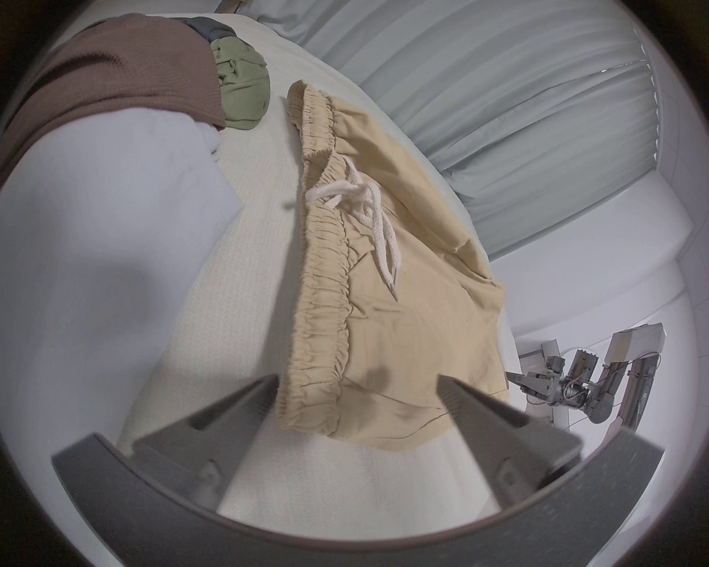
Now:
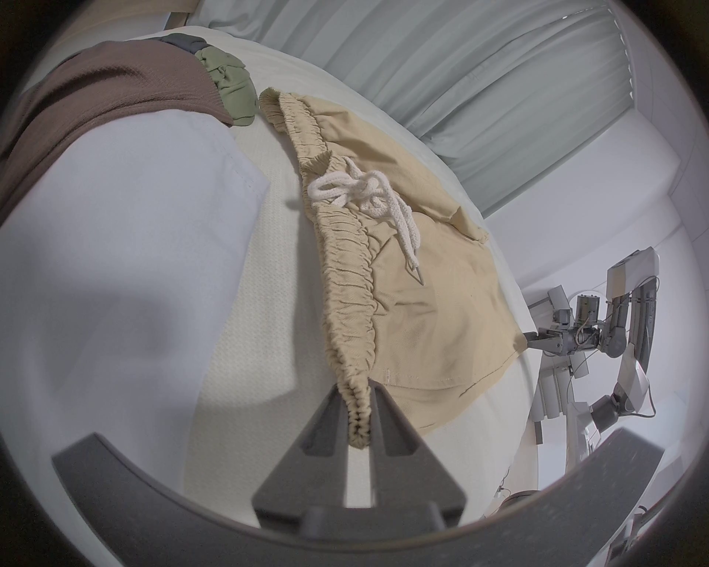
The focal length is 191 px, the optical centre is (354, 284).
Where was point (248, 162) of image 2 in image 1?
[219, 178]
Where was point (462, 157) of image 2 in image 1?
[479, 198]
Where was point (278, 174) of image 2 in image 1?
[259, 194]
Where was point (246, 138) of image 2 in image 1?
[239, 144]
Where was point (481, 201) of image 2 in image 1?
[490, 244]
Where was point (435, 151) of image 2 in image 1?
[452, 186]
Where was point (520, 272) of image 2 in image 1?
[516, 321]
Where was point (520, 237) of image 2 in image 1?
[522, 286]
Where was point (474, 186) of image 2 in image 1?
[485, 228]
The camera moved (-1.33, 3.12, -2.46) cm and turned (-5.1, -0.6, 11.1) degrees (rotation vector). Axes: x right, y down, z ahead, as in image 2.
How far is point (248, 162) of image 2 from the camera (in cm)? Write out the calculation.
Same point in image 1: (219, 178)
Lens distortion: too large to triangulate
Estimated depth: about 10.3 cm
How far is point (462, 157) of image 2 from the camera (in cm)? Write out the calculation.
Same point in image 1: (479, 198)
Lens distortion: too large to triangulate
Estimated depth: about 119.9 cm
